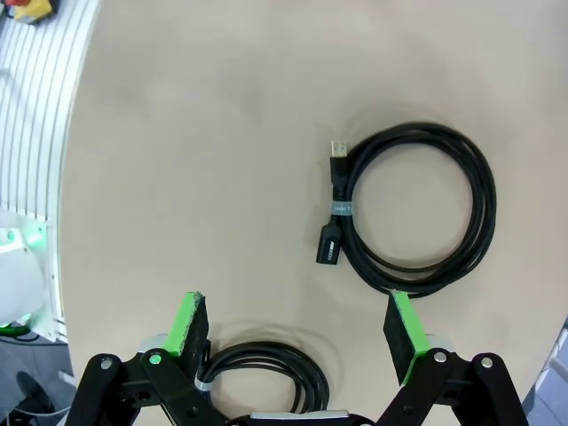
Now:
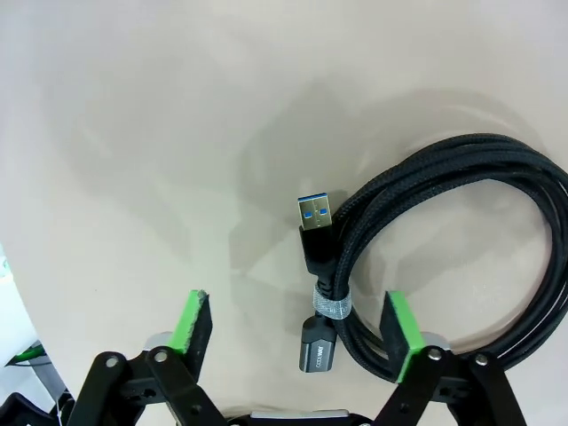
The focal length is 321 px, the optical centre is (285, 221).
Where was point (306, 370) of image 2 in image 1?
[321, 261]
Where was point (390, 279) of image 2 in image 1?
[374, 203]
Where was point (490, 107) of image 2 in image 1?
[426, 111]
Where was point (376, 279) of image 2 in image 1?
[366, 202]
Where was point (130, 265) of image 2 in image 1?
[202, 190]
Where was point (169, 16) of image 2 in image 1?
[270, 44]
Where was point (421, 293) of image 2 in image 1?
[392, 215]
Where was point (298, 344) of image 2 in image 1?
[313, 254]
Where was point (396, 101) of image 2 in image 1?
[379, 104]
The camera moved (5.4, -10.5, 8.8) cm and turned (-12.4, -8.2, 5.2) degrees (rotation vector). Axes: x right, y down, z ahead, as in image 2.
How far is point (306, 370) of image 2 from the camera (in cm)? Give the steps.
Same point in image 1: (321, 261)
Lens distortion: too large to triangulate
Depth by eye ≈ 15.7 cm
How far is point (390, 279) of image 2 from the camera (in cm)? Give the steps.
Same point in image 1: (374, 203)
Lens distortion: small
Without the rotation = (374, 203) rotated by (12.4, 8.2, -5.2) degrees = (425, 117)
Parallax in y = 117 - 279 = -162 px
Pixels from centre = 117 - 221 = -104 px
Depth = (focal length * move down - pixels from centre * move ahead) / parallax = (321 * (-10.5) - (-104) * 8.8) / (-162) = (-3370.5 - (-915.2)) / (-162) = -2455.3 / (-162) = 15.2 cm
